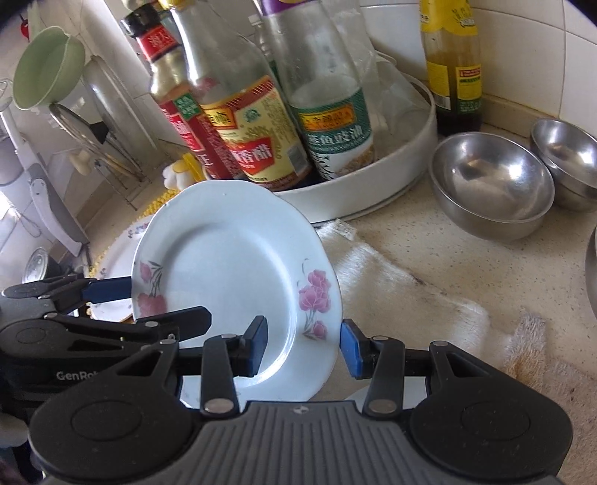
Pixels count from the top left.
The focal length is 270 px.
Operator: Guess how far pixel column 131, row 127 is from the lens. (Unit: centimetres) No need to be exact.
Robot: 35 centimetres
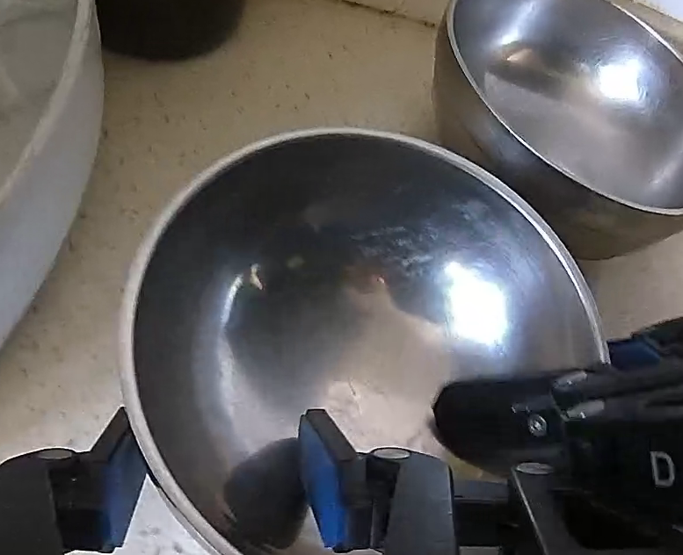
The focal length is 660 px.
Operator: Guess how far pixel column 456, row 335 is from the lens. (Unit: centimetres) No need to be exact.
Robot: 17 centimetres
